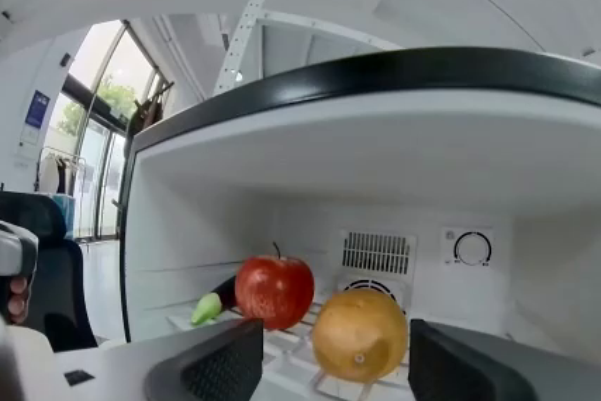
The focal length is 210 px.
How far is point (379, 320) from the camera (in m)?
0.121
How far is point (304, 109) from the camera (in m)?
0.085
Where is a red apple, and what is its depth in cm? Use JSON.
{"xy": [276, 290], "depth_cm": 17.6}
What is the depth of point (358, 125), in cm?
8.4
